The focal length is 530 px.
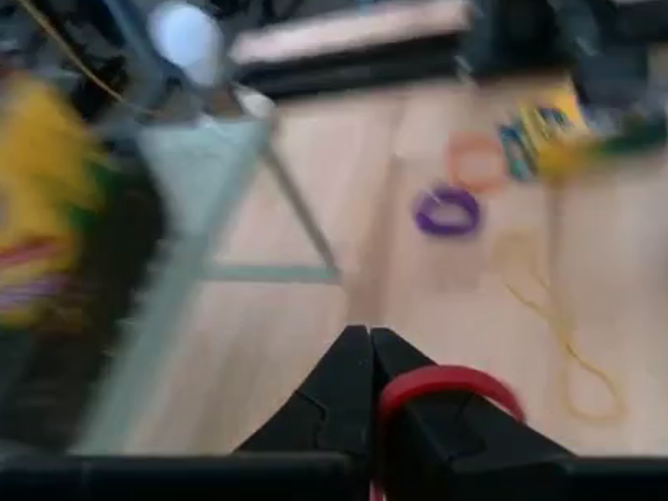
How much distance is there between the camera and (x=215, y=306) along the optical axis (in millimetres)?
441

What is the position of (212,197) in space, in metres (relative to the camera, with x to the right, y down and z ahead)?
(-0.064, -0.028, 0.279)

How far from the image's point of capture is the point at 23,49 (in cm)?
243.0

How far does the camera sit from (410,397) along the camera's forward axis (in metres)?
0.075

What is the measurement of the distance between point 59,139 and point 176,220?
2.75 inches

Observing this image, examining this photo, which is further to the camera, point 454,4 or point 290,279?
point 454,4

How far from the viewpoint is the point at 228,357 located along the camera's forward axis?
15.83 inches

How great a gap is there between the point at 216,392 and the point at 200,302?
0.094 m

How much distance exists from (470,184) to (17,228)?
1.085ft

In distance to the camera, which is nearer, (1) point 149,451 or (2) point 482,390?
(2) point 482,390

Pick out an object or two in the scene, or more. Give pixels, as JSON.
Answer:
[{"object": "red rubber band", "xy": [446, 375]}]

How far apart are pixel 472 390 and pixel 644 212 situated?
1.152 feet

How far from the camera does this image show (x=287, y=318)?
0.409m

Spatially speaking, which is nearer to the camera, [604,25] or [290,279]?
[290,279]

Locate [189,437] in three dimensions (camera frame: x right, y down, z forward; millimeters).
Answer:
(-102, 132, 366)

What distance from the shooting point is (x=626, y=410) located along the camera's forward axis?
0.288 meters

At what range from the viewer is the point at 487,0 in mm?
554

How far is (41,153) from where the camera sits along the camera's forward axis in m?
0.213
